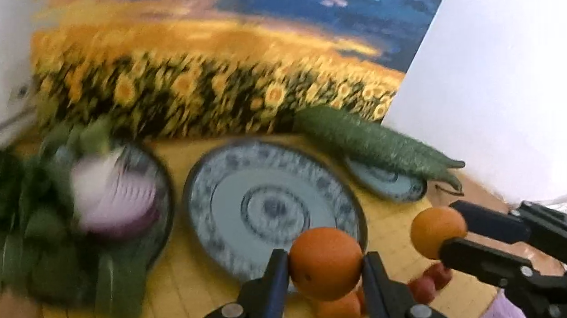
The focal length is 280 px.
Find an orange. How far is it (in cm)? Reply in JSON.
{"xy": [325, 257], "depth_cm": 11.1}
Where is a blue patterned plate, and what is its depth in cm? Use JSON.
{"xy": [252, 195], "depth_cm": 25.9}
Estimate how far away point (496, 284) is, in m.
0.114
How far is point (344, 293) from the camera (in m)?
0.116
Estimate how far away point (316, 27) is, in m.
0.274
